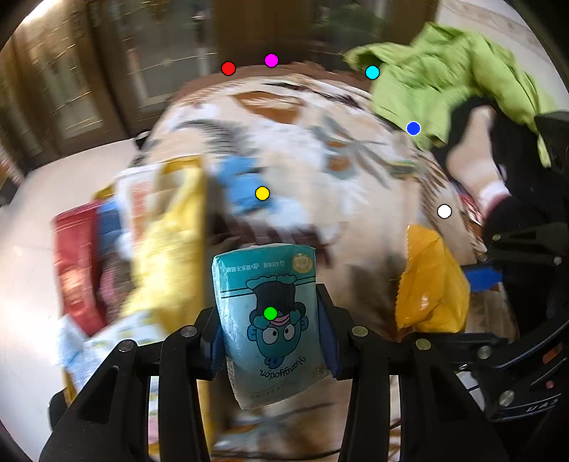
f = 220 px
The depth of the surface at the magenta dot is 75cm.
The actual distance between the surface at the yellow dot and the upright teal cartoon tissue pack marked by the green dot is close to 17cm.
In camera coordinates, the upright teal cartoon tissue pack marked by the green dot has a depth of 8cm.
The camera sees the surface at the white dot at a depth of 26cm.
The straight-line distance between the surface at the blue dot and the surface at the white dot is 19cm.
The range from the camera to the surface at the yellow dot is 23cm.
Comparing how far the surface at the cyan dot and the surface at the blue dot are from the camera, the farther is the surface at the cyan dot.
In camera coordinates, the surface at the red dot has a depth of 79cm.
